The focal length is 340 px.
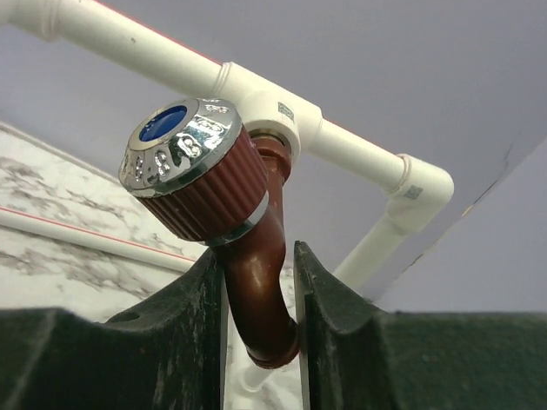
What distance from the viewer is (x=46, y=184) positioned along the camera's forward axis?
56.6cm

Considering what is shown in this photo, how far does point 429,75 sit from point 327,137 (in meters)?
0.40

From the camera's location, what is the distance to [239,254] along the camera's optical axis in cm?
11.2

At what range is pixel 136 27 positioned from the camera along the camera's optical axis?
17.1 centimetres

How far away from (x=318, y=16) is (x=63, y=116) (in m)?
0.47

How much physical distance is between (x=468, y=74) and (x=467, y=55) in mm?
28

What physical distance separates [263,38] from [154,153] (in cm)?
47.9

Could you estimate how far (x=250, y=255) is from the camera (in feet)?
0.37

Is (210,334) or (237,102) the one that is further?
(237,102)

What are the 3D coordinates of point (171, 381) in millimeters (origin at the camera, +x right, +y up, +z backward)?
(-22, -38, -73)

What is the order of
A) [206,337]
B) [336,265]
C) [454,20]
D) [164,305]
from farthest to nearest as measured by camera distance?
[336,265] → [454,20] → [206,337] → [164,305]

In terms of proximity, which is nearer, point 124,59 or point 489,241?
point 124,59

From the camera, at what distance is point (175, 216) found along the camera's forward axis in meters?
0.10

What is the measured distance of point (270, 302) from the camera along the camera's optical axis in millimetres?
114

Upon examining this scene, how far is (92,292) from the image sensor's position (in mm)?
467

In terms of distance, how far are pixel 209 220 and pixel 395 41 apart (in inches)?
19.84

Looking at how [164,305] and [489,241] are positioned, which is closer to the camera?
[164,305]

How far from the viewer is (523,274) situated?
0.48 meters

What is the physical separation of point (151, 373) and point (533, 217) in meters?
0.61

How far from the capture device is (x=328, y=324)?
0.06 meters

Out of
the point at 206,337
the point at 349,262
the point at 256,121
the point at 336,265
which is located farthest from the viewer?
the point at 336,265

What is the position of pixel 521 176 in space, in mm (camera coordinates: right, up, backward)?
(414, 47, -560)

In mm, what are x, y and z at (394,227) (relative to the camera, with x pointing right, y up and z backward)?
(94, -17, -264)
